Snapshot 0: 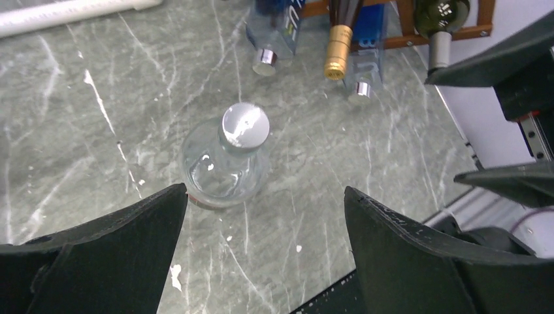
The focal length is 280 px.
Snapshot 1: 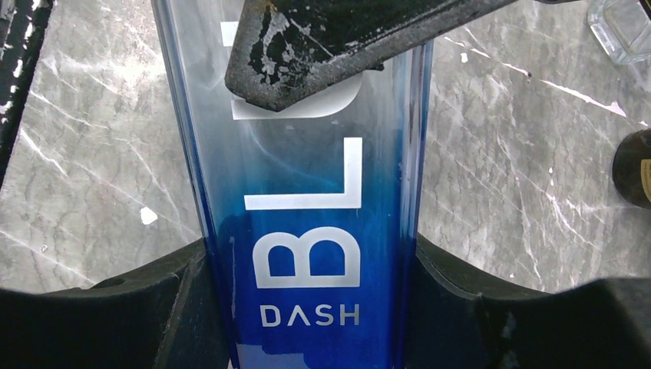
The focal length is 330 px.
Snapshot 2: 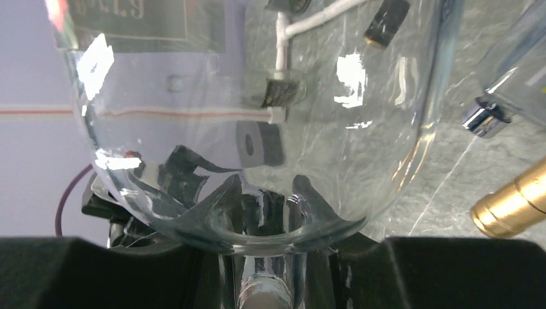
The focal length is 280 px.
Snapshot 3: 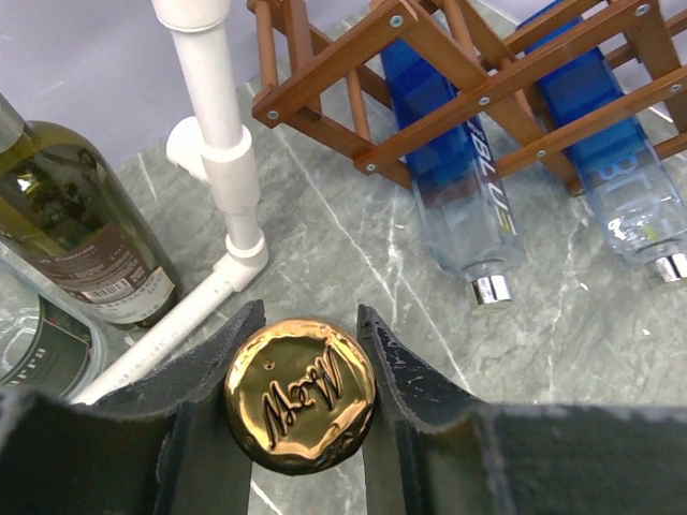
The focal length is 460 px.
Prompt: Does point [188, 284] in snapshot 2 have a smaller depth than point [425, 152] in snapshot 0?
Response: Yes

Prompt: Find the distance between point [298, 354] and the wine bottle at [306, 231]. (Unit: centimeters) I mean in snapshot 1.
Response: 4.4

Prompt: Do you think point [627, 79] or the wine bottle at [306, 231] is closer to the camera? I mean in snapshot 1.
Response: wine bottle at [306, 231]

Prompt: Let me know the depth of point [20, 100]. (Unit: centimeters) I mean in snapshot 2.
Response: 65.7

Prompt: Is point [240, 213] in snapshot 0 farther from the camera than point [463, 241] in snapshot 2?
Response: Yes

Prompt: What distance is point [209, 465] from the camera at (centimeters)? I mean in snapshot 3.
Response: 7.2

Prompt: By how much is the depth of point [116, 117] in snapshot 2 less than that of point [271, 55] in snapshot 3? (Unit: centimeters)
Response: 27.9

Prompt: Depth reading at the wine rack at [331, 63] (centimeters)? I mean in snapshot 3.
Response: 29.2

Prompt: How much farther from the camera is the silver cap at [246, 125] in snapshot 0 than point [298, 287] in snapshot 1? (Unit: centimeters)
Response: 9.7

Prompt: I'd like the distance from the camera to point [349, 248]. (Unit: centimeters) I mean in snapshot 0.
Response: 45.2

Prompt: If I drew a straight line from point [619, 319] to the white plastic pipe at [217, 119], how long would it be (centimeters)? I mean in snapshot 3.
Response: 40.2

